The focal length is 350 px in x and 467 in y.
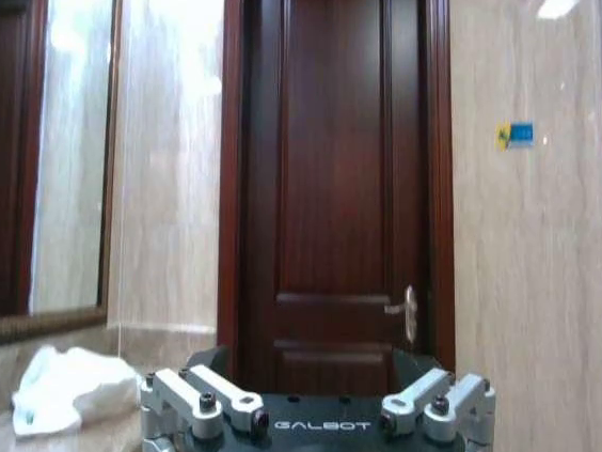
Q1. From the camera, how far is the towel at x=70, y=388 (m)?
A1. approx. 0.79 m

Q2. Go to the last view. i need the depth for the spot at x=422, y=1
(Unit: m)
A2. approx. 1.35 m

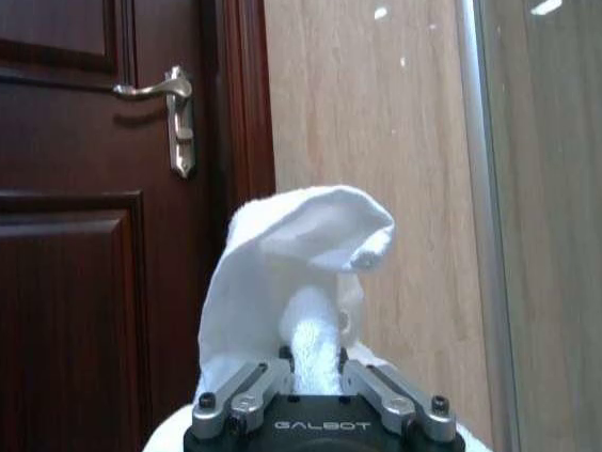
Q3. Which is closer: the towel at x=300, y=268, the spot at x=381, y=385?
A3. the spot at x=381, y=385

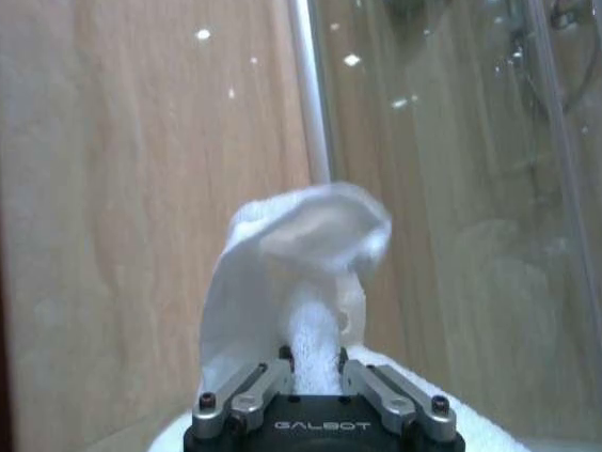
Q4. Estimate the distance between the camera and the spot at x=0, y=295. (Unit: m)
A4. approx. 0.27 m

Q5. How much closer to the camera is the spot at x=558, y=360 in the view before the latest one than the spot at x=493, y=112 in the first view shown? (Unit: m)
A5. 0.38 m

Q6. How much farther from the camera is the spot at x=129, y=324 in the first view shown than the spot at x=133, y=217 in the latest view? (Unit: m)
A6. 0.88 m

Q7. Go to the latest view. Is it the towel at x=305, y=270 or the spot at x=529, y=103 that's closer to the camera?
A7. the towel at x=305, y=270

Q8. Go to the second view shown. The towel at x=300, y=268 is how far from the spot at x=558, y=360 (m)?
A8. approx. 0.95 m

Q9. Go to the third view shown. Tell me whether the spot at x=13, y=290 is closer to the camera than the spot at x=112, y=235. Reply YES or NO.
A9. YES

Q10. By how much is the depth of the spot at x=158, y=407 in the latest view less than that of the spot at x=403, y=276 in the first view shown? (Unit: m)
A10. 0.94 m

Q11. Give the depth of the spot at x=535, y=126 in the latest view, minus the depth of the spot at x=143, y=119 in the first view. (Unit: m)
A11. -0.83 m

